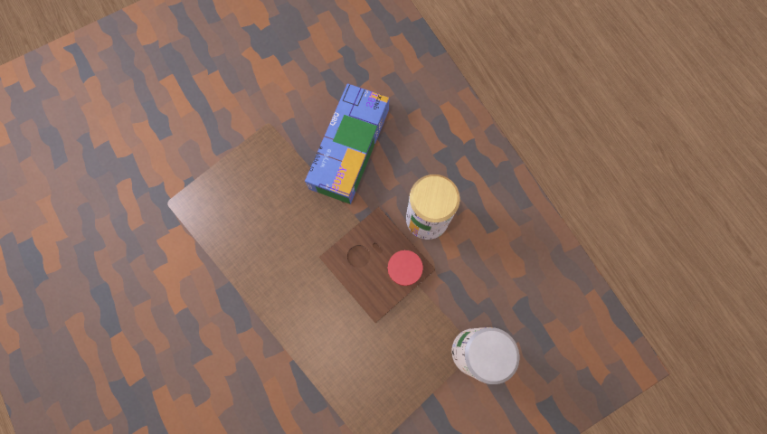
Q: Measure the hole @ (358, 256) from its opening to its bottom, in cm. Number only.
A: 0.6
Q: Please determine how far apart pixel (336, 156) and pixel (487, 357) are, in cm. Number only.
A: 35.7
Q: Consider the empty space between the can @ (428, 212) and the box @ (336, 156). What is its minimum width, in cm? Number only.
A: 8.7
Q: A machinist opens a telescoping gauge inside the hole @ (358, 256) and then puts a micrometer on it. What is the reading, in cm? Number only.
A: 3.5
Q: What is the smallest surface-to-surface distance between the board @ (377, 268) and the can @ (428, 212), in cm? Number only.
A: 1.2
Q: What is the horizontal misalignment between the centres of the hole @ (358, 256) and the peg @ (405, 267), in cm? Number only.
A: 7.2
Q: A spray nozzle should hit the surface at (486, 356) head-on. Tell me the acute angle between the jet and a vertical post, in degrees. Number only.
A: 0
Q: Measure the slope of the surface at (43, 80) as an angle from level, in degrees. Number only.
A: 0
